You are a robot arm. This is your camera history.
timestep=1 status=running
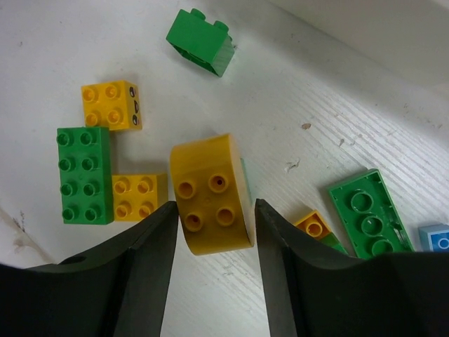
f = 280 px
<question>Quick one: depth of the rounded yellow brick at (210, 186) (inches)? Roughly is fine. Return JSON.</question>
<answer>{"value_in": 5}</answer>
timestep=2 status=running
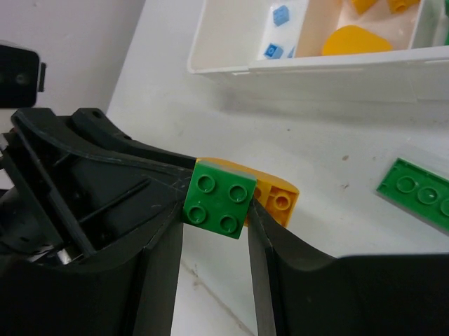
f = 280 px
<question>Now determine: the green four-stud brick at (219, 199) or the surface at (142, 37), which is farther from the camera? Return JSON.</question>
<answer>{"value": "surface at (142, 37)"}</answer>
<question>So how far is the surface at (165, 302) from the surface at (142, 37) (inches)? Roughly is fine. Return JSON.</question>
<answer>{"value_in": 23}</answer>
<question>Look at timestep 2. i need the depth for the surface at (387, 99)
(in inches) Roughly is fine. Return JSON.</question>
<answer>{"value_in": 9}</answer>
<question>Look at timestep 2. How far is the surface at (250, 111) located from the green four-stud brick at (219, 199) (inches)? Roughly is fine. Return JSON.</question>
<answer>{"value_in": 9}</answer>
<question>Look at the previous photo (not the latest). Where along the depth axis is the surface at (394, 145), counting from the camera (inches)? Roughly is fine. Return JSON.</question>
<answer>{"value_in": 7}</answer>
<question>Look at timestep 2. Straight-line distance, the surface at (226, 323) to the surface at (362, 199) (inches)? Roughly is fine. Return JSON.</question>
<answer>{"value_in": 8}</answer>
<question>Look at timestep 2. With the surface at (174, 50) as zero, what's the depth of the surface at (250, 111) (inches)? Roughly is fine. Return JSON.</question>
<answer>{"value_in": -5}</answer>
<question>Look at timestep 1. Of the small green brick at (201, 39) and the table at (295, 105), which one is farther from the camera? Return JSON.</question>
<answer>{"value": "table"}</answer>
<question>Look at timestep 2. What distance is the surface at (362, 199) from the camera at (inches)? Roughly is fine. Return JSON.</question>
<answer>{"value_in": 10}</answer>
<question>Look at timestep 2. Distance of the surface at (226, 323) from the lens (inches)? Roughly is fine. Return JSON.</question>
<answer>{"value_in": 12}</answer>
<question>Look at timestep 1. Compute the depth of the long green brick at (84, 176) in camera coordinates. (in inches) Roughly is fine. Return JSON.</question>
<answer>{"value_in": 7}</answer>
